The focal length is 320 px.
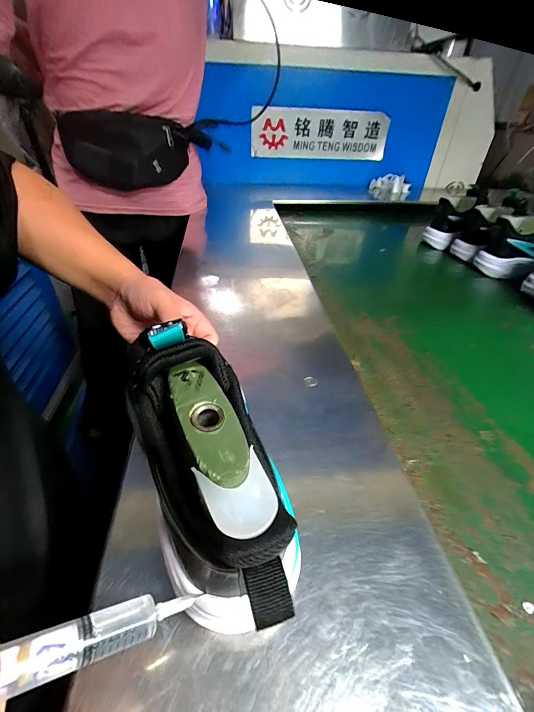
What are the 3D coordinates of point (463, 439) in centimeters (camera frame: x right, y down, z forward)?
(20.8, 8.8, 34.3)

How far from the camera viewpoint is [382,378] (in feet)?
1.339

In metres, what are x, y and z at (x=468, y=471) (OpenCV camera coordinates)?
(0.195, 0.112, 0.314)

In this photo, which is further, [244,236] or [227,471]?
[244,236]

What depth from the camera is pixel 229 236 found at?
114.8 cm

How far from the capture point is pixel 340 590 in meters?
0.208

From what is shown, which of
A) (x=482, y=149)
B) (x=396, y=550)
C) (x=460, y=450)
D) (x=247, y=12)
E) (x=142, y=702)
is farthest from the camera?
(x=247, y=12)

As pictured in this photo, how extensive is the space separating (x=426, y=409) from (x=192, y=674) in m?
0.321

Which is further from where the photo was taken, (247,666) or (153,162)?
(153,162)

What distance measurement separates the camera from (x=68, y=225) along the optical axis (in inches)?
13.78

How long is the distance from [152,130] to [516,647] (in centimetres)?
89.8

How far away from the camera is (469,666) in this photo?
181mm

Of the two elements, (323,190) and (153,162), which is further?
(323,190)

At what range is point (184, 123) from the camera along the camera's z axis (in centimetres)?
73.3

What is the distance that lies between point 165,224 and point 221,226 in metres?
0.300

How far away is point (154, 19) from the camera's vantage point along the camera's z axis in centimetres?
55.8

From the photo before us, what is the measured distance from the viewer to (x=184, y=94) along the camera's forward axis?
685 millimetres

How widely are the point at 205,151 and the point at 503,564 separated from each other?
93.2 cm

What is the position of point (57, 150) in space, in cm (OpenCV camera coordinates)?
(-45.6, -44.7, 70.4)

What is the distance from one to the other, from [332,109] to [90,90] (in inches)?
26.04

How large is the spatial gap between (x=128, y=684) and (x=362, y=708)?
0.122 m

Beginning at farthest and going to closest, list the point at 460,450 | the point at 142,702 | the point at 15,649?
the point at 460,450, the point at 142,702, the point at 15,649

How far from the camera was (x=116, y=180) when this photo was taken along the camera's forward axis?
70.7 cm
